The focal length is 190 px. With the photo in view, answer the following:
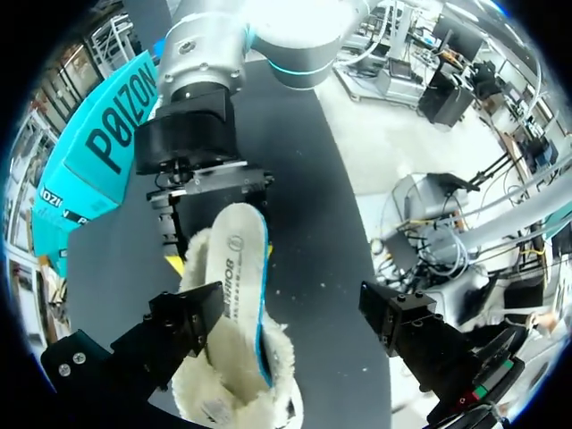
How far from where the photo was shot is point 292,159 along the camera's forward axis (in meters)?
0.259

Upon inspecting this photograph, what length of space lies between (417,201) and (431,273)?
0.380 metres

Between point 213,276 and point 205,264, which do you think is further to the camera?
point 205,264

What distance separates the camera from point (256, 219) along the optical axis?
136 millimetres

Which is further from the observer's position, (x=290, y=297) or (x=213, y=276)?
(x=290, y=297)

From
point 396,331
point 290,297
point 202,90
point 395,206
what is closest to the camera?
point 396,331

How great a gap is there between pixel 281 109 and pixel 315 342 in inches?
14.14

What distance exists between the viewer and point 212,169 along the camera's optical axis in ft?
0.503

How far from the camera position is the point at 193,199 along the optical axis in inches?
9.44

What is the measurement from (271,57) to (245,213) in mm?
219

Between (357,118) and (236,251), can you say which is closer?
(236,251)

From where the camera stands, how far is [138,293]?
0.194 m

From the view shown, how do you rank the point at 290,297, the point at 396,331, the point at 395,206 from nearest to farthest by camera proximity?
the point at 396,331, the point at 290,297, the point at 395,206

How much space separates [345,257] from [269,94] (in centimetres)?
33.0

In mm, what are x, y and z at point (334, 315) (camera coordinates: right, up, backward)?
(49, -108, -192)

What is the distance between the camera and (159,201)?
161 millimetres

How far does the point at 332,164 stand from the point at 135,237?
0.322 meters

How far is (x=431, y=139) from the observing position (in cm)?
122.7

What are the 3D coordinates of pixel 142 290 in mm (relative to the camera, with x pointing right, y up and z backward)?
(-214, -102, -196)

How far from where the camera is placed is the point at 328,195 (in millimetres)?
240

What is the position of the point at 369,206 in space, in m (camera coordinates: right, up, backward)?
(0.417, 0.070, -0.949)

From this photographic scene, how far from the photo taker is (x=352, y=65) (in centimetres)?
149.2

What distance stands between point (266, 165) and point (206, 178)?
11.6 centimetres
